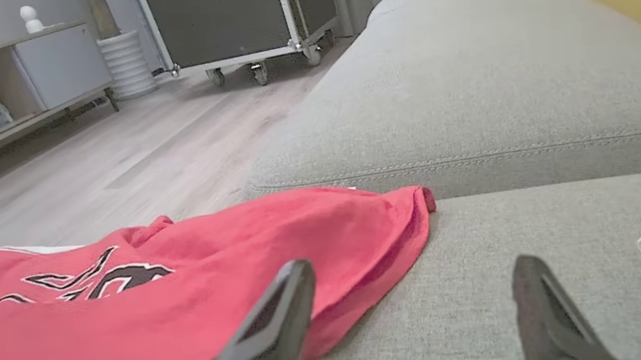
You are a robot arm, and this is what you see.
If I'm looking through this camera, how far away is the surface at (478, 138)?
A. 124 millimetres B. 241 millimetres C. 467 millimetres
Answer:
C.
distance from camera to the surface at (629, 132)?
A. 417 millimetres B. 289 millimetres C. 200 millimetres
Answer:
A.
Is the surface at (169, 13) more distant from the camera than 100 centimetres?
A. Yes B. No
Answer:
A.
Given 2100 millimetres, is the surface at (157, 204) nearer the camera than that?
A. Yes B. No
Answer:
A.
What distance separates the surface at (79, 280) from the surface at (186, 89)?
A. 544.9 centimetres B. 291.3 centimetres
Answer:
B.
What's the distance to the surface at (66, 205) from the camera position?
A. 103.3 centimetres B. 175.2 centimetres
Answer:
B.
